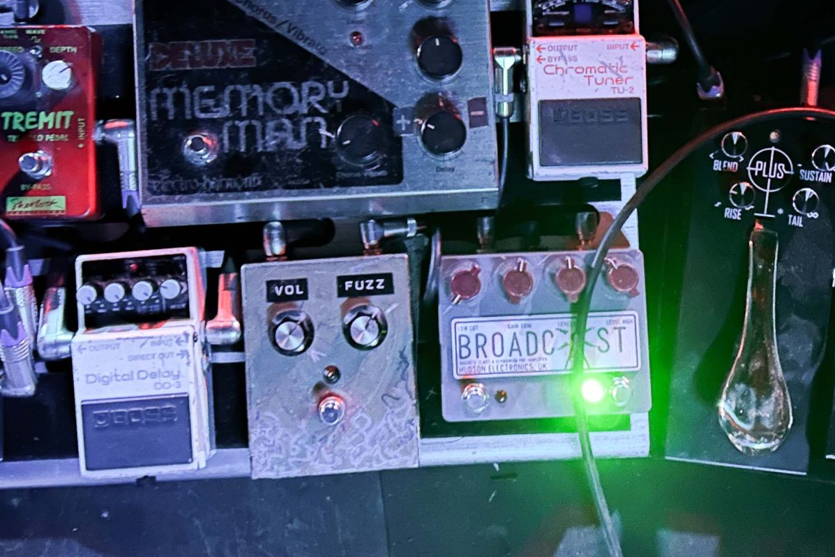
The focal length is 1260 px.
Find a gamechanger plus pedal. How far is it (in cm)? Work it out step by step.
Location: (758, 296)
Edges: (730, 465), (784, 125)
Apparent span = √((784 - 730)² + (465 - 125)²) = 344 px
Actual span ≈ 19.8 cm
Depth = focal length × actual span / apparent span = 1260 × 19.8 / 344 = 72.5 cm
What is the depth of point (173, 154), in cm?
65.8
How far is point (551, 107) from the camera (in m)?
0.66
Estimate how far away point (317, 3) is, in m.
0.66
